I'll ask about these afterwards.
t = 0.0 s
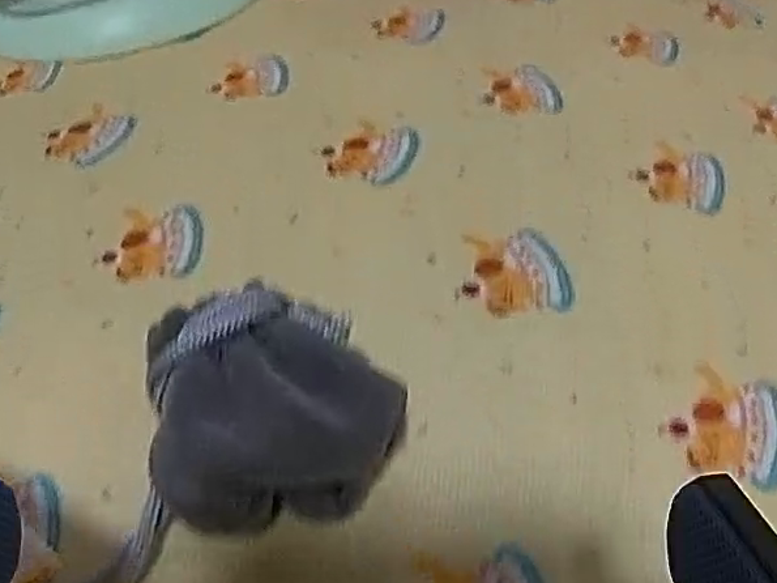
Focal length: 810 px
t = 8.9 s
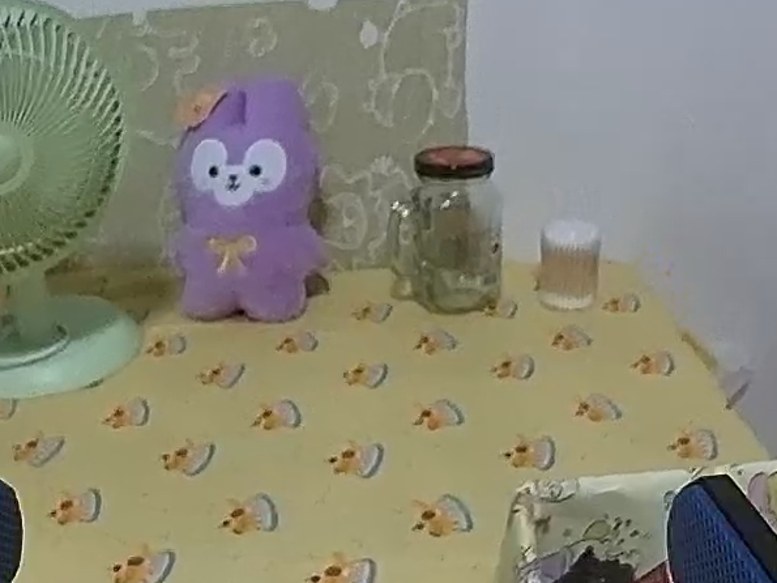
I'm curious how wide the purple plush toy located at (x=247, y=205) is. 130 millimetres.
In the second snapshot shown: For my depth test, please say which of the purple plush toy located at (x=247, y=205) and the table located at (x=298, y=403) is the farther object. The purple plush toy.
